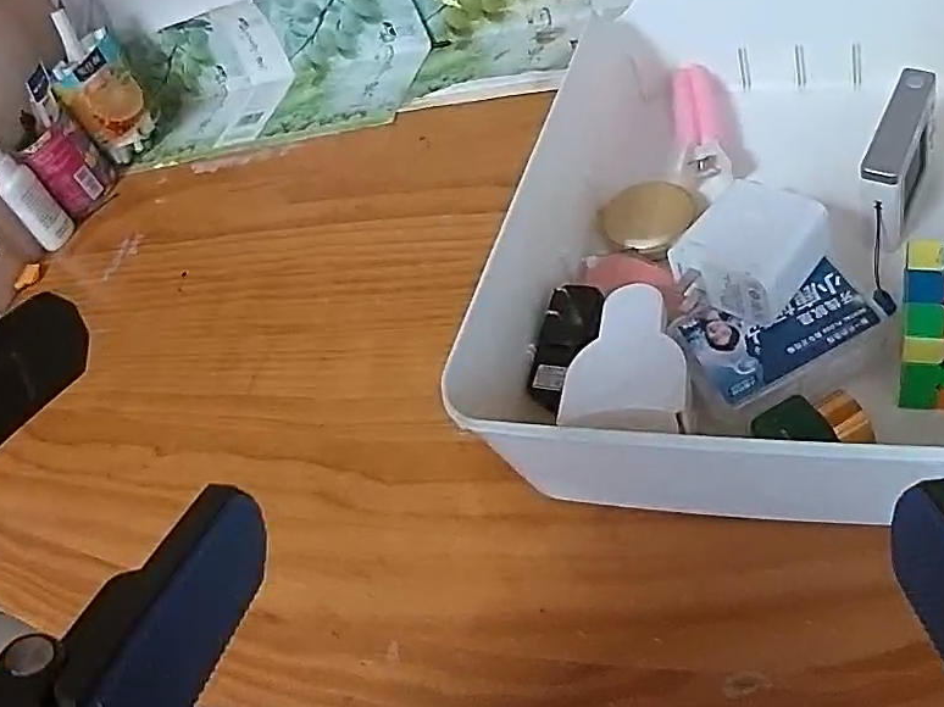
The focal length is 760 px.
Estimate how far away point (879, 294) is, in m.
0.36
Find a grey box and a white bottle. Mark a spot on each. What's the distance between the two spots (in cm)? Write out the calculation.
Grey box: at (899, 140), depth ≈ 35.4 cm
White bottle: at (626, 368), depth ≈ 32.5 cm
Difference in the image plane ≈ 17.8 cm
Depth difference = 35.4 - 32.5 = 2.9 cm
Straight-line distance = √(difference in the image plane² + depth difference²) = √(17.8² + 2.9²) = 18.0 cm
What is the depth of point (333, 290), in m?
0.48
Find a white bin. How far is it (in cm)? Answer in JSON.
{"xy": [754, 484], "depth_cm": 26.7}
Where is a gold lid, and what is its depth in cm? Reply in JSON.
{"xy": [648, 217], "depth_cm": 42.1}
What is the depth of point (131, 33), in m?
0.68
